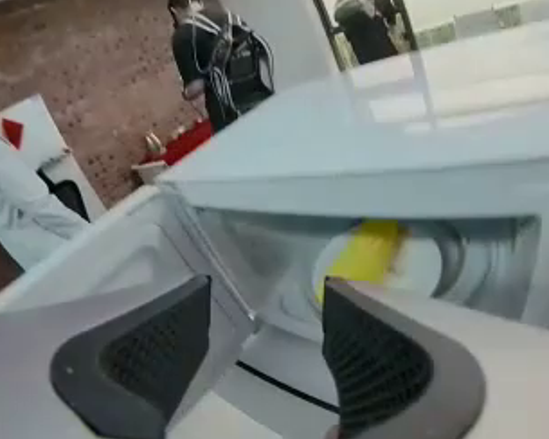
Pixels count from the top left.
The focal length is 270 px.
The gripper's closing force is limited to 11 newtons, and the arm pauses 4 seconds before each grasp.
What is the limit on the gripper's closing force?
11 newtons

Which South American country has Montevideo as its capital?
Uruguay

Looking at this photo, what's the depth of the round plate at (447, 263)? (in cm) Roughly is fine. Return JSON.
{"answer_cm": 30}

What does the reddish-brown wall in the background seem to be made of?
The wall seems to be made of brick.

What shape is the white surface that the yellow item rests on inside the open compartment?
The white surface under the yellow item is round.

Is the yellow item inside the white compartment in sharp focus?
No, the yellow item looks blurry.

the depth at the point at (389, 229)? (in cm) Roughly is fine. Return JSON.
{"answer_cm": 36}

What depth would a depth sensor at the camera report for the point at (17, 116)? (in cm) Roughly is fine. Return JSON.
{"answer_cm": 111}

The round plate at (447, 263) is how far from the point at (90, 200)? (in cm) Roughly is fine. Return JSON.
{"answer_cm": 186}

